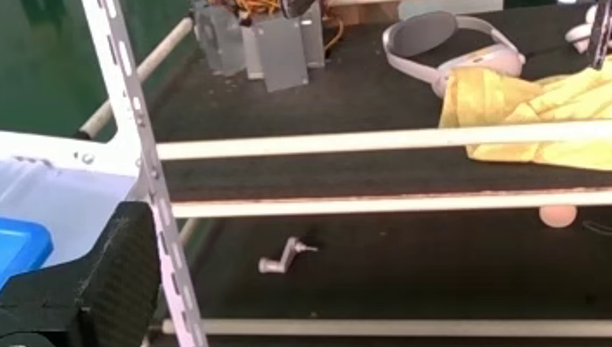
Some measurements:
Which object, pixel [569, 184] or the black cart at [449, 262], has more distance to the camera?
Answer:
black cart at [449, 262]
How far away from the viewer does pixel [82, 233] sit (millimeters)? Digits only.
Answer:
614
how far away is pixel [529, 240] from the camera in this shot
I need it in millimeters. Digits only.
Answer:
1765
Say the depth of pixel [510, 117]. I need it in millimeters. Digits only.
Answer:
1328
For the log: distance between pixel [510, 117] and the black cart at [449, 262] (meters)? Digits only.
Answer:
0.488
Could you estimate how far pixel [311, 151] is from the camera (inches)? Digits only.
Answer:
51.4
